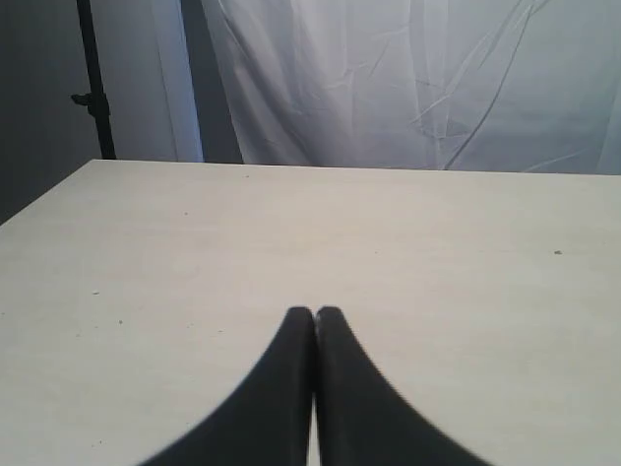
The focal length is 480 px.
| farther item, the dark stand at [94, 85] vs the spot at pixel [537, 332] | dark stand at [94, 85] |
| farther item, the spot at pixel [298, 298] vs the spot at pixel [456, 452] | spot at pixel [298, 298] |
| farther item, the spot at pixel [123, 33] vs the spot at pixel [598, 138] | spot at pixel [123, 33] |
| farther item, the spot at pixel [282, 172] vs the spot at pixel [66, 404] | spot at pixel [282, 172] |
